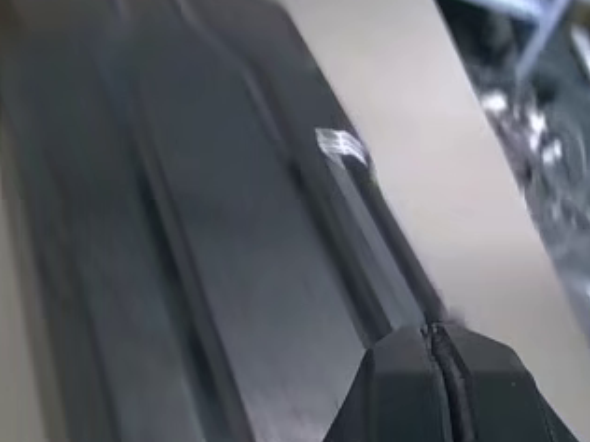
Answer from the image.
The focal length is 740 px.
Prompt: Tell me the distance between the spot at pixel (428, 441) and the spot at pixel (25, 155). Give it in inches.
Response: The vector from the spot at pixel (428, 441) to the spot at pixel (25, 155) has a length of 4.3 in.

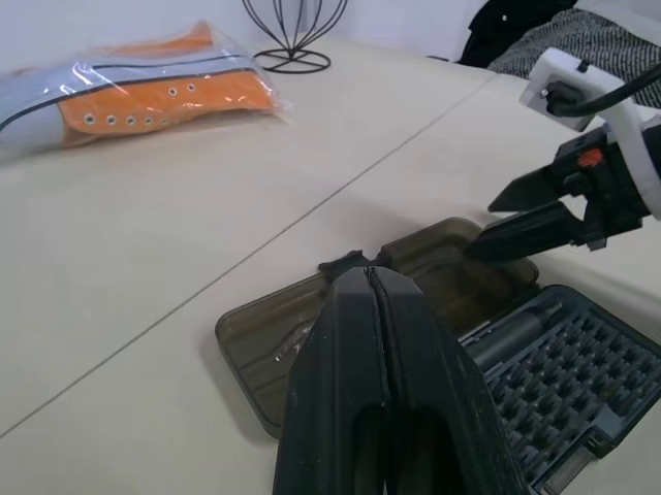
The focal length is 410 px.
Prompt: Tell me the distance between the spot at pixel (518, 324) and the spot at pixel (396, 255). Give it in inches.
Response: The vector from the spot at pixel (518, 324) to the spot at pixel (396, 255) has a length of 3.4 in.

